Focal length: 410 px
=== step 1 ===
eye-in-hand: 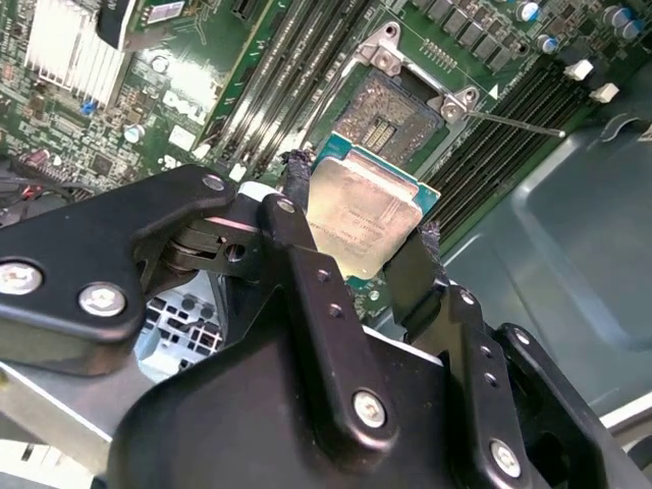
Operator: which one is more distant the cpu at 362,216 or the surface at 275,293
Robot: The cpu at 362,216
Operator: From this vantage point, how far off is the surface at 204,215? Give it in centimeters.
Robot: 9.6cm
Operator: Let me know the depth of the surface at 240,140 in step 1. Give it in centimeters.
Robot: 23.6cm
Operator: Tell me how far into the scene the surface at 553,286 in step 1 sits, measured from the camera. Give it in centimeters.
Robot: 19.3cm
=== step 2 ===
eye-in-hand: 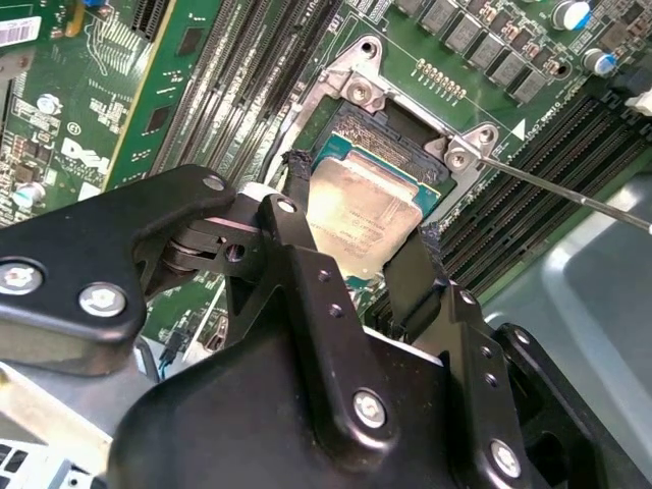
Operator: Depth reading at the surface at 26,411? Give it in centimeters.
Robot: 5.9cm
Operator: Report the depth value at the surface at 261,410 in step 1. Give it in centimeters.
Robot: 6.0cm
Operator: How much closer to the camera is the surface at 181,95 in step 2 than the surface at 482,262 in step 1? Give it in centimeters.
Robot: 10.1cm
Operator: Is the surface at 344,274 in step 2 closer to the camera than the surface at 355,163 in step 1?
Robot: Nope
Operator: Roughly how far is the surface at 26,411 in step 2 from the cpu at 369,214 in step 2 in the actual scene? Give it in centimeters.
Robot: 11.0cm
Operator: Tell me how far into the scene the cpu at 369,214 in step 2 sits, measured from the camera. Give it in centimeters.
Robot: 14.4cm
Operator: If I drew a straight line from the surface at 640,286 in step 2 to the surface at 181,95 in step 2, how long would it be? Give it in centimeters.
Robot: 18.1cm
